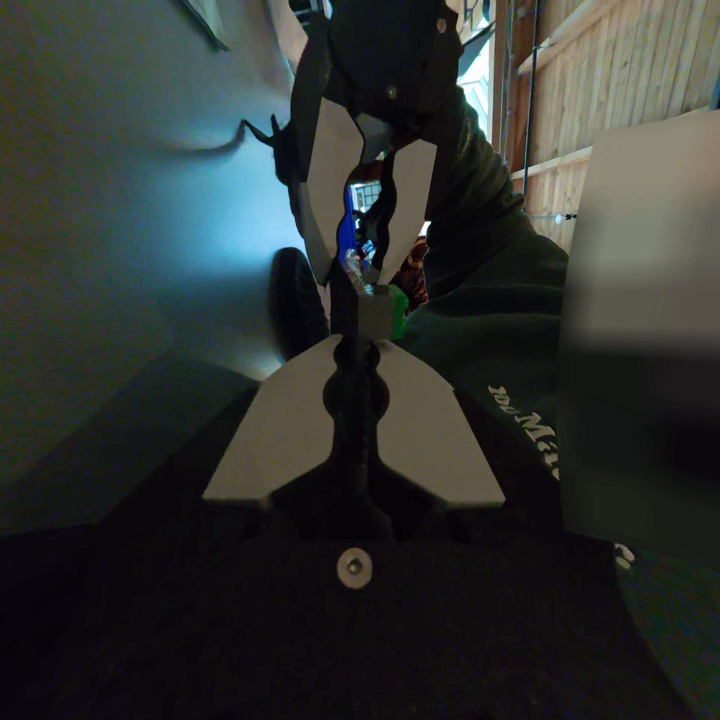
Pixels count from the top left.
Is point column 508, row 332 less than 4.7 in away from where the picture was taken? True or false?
False
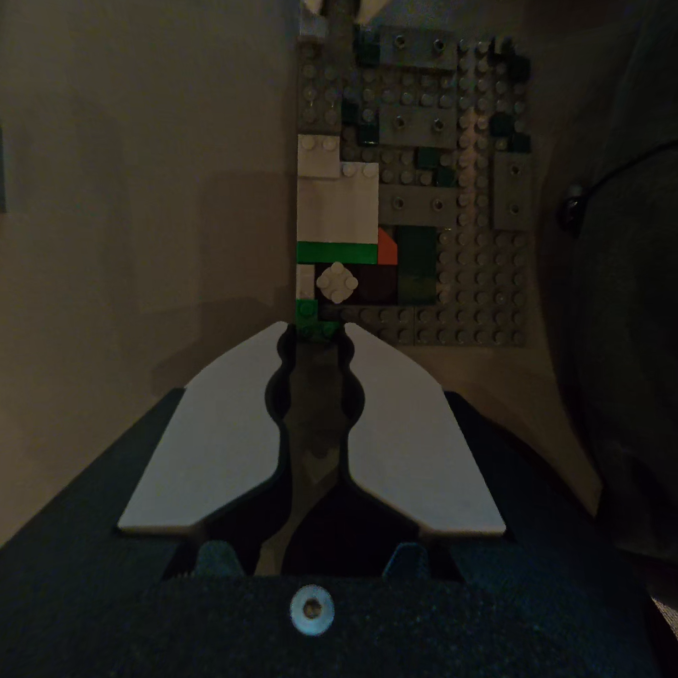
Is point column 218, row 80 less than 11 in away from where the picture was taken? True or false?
True
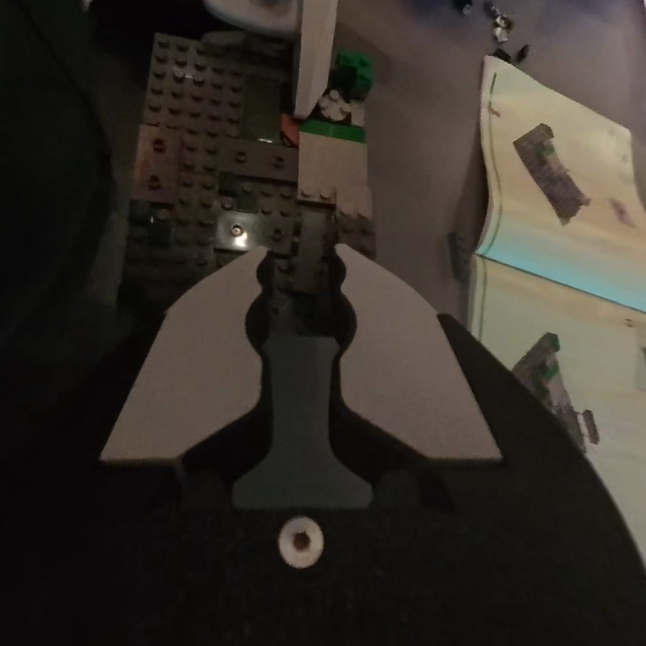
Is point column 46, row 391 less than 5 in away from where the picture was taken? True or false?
False
